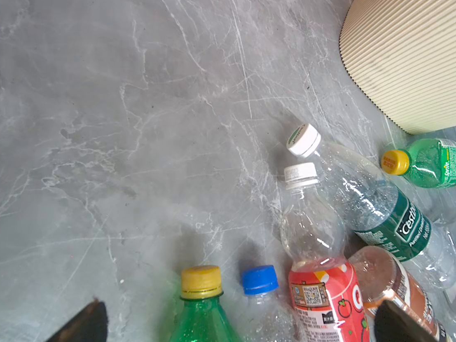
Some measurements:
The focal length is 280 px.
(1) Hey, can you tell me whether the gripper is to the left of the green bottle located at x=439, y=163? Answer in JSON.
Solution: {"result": true}
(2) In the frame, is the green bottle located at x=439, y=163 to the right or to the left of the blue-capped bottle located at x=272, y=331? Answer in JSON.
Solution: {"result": "right"}
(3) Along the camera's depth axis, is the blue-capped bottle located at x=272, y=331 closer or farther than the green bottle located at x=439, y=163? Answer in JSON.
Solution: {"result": "closer"}
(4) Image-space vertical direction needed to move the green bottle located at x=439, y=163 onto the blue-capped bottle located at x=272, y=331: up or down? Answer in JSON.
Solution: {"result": "down"}
